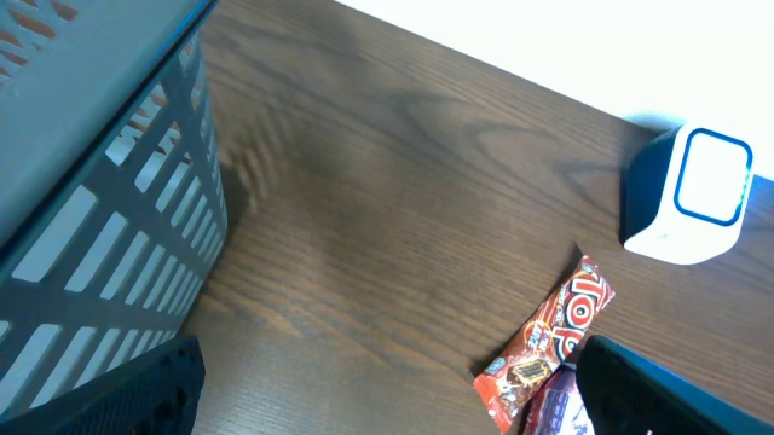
**How should I move, left or right, to get my gripper in line with the orange-red candy bar? Tell me briefly.**
Right for the orange-red candy bar.

**how far in front of the tool tip is the orange-red candy bar, along the approach
No need to be exact. Tell me briefly.**
Still 195 mm.

